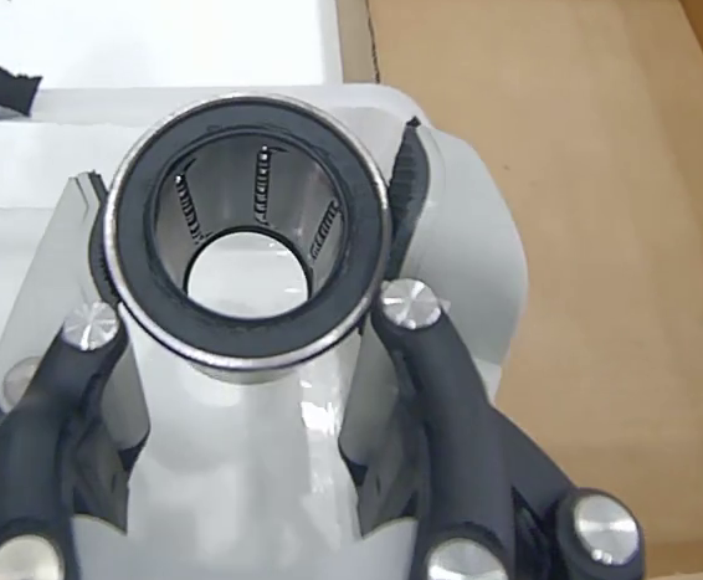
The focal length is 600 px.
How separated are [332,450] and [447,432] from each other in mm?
167

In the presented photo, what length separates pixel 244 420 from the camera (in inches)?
9.31

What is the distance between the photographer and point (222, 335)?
0.098 metres

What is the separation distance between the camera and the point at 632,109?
0.309m

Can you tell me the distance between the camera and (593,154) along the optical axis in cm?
29.7

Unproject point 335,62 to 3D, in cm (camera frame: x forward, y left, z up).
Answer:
(29.5, 0.8, 11.7)

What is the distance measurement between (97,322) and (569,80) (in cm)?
29.2

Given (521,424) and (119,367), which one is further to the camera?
(521,424)

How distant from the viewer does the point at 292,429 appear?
0.239 meters

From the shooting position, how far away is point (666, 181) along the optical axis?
299 millimetres

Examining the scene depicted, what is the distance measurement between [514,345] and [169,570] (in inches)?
8.50

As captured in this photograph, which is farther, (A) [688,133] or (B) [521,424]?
(A) [688,133]

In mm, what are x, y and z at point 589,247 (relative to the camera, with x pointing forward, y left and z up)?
(282, -106, 19)

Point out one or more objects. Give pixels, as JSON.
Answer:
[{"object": "black end ring", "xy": [255, 339]}]

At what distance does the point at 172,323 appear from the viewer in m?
0.097

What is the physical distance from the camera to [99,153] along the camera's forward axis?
17.8 centimetres

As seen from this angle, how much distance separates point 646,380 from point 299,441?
0.478ft

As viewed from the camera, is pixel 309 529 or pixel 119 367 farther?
pixel 309 529
